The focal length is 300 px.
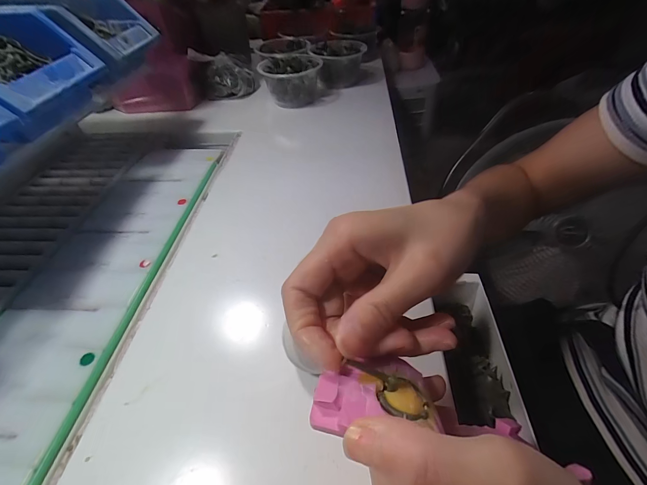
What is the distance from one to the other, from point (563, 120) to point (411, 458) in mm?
940

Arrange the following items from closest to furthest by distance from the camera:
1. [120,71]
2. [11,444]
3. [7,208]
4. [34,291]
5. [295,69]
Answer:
1. [11,444]
2. [34,291]
3. [120,71]
4. [7,208]
5. [295,69]

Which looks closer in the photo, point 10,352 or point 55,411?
point 55,411

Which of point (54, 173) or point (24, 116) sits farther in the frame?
point (54, 173)

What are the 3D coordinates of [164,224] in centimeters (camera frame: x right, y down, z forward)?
(-18.0, -2.0, 33.8)

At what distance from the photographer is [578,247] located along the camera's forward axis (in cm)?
75.2

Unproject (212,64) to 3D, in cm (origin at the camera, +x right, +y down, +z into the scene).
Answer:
(-21.1, -33.9, 56.9)

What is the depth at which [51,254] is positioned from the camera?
1.069ft

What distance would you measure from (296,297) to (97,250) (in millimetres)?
285

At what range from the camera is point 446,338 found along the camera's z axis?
0.462 feet

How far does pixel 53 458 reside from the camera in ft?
0.64

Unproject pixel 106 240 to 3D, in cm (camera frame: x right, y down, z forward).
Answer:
(-23.4, -0.2, 32.2)

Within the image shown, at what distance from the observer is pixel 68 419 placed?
20.7 cm

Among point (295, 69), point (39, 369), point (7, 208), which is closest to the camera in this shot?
point (39, 369)

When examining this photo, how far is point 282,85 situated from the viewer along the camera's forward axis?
0.52m

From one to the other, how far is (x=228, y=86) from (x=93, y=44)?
0.923ft

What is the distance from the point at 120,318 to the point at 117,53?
0.29 meters

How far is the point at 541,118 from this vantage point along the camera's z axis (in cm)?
75.2

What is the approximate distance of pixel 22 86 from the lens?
0.25 meters

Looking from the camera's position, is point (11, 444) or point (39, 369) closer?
point (11, 444)

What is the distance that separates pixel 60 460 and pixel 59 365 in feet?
0.21

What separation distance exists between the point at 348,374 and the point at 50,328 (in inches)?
10.55

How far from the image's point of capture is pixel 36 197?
395 mm
